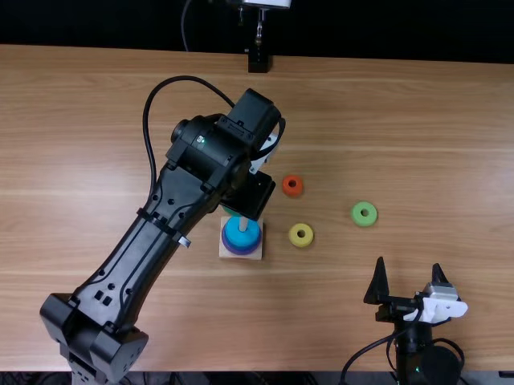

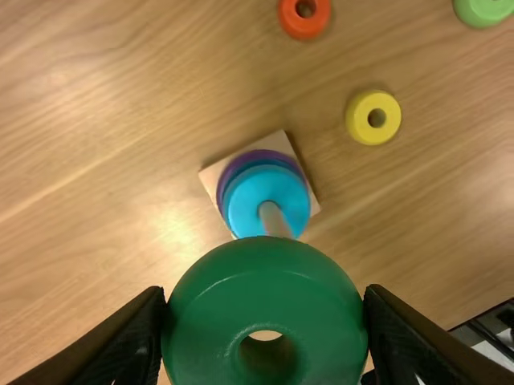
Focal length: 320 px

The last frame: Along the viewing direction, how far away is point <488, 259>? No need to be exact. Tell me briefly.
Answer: Depth: 336 mm.
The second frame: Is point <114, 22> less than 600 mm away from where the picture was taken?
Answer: yes
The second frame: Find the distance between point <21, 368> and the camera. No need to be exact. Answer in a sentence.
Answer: Point <21, 368> sits about 324 mm away.
